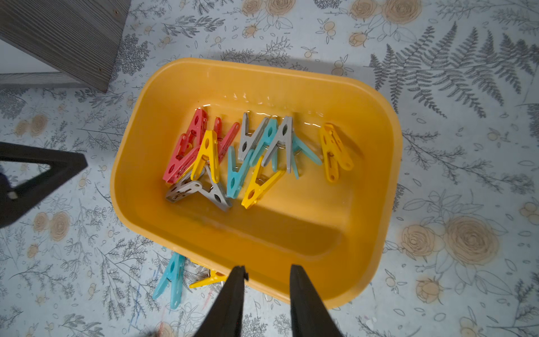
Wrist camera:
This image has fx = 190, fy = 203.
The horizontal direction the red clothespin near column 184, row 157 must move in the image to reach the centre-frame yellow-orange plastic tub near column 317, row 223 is right.
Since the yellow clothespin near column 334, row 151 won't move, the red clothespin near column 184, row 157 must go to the right in the image to meet it.
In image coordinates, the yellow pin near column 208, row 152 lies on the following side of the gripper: left.
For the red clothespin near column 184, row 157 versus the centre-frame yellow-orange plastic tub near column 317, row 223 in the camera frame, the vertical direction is up.
